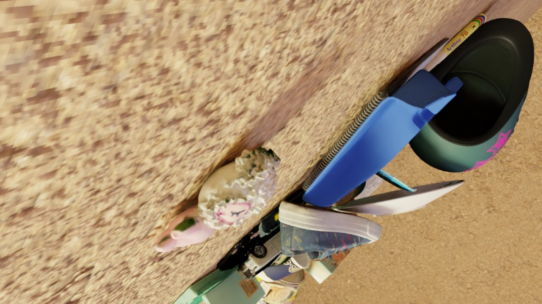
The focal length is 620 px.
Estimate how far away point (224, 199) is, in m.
0.429
